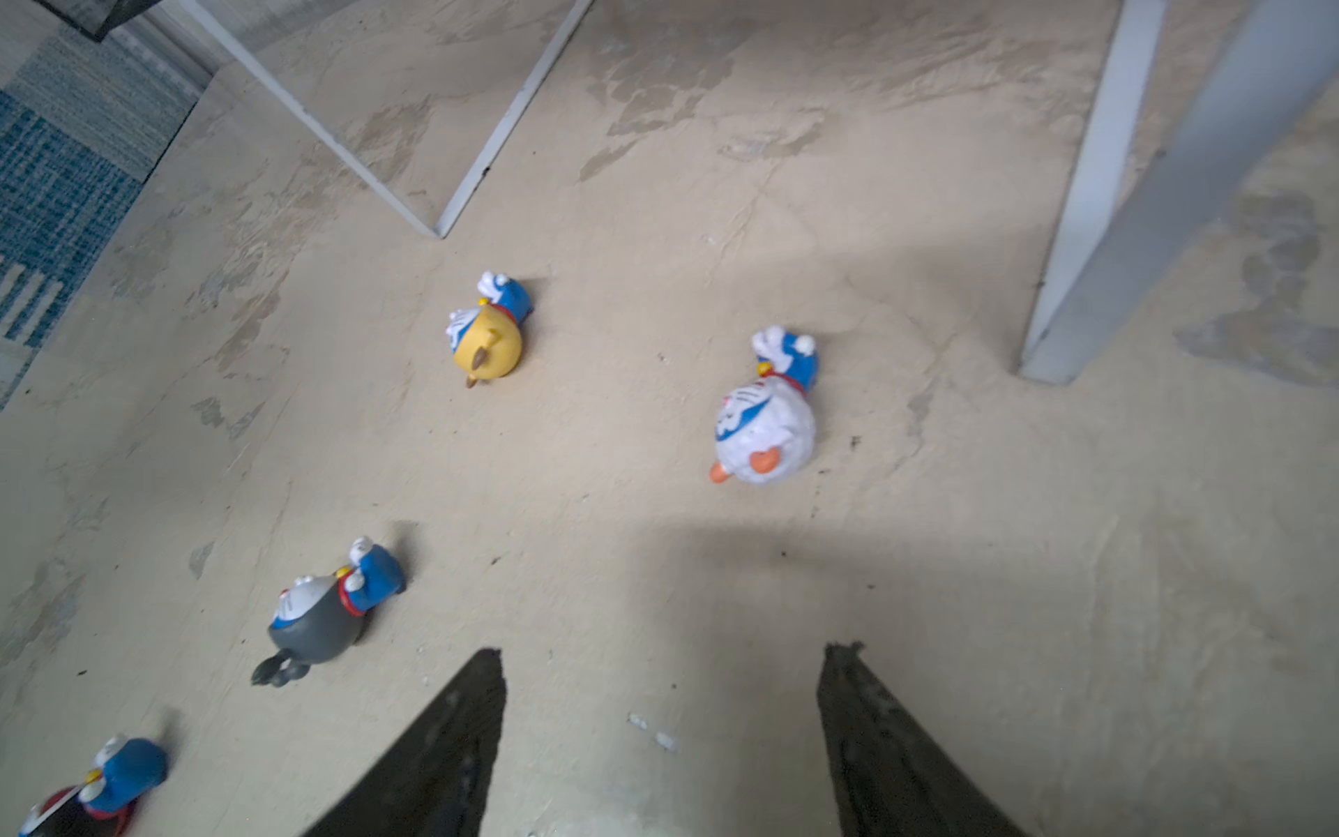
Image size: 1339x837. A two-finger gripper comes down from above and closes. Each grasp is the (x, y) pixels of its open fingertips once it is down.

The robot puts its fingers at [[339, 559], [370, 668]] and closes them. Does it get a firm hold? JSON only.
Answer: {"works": true}

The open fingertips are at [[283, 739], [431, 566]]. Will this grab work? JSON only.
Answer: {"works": false, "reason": "slips"}

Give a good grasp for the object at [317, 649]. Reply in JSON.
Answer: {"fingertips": [[319, 559], [383, 680]]}

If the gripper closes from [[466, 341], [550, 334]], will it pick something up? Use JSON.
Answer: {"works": true}

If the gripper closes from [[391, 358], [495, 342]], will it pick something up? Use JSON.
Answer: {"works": false, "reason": "finger_hits_object"}

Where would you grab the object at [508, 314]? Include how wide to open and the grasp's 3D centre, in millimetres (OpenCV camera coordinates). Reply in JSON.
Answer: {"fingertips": [[446, 359], [565, 340]], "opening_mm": 64, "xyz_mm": [-70, -25, 208]}

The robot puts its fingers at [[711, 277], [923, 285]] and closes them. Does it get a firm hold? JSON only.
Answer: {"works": false, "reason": "misses"}

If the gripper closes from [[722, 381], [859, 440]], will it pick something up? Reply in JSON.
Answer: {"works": true}

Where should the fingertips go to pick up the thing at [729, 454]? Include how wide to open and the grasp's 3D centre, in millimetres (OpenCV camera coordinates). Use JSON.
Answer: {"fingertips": [[711, 400], [861, 441]], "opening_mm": 49, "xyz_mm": [38, 2, 151]}

